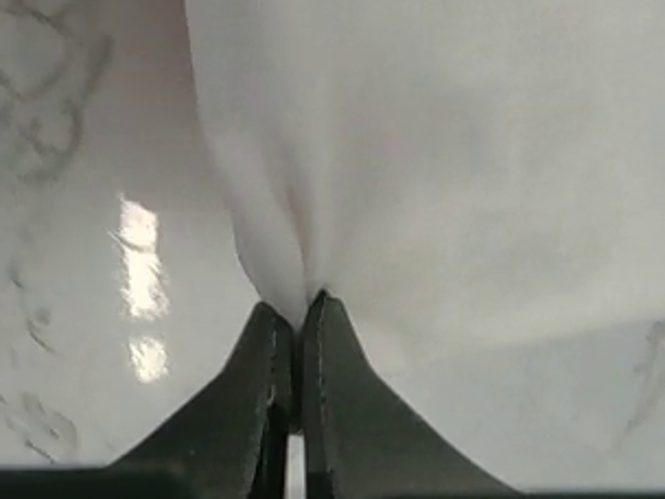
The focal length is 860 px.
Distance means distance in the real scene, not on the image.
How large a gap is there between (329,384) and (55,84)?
101mm

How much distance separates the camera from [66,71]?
0.171 meters

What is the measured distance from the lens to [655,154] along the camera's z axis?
7.81 inches

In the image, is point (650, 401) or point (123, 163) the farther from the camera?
point (650, 401)

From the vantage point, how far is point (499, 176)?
18.1cm

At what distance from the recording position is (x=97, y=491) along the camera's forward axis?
0.112 ft

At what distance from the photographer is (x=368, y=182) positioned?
0.163 metres

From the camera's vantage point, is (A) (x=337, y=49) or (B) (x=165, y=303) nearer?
(A) (x=337, y=49)

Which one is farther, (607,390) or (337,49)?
(607,390)

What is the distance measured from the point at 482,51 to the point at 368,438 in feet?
0.393

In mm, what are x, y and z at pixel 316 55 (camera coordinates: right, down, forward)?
(-3, -38, 168)

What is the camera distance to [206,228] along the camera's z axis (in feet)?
0.657

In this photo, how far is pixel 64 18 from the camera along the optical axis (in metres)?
0.167

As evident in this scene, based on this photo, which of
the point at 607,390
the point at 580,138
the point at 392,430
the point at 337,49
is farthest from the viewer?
the point at 607,390

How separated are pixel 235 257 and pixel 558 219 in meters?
0.076

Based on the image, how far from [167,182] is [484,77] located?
0.073 m

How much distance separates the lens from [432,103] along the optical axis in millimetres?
178

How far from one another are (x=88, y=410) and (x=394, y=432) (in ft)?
0.432

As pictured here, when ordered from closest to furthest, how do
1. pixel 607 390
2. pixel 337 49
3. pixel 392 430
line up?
pixel 392 430 → pixel 337 49 → pixel 607 390

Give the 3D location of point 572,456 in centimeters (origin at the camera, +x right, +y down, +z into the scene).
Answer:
(8.3, 7.1, 30.2)

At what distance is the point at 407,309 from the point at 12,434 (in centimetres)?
9.8

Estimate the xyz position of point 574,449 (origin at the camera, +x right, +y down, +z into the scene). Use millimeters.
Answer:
(83, 69, 301)

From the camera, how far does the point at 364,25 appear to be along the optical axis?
0.176 meters
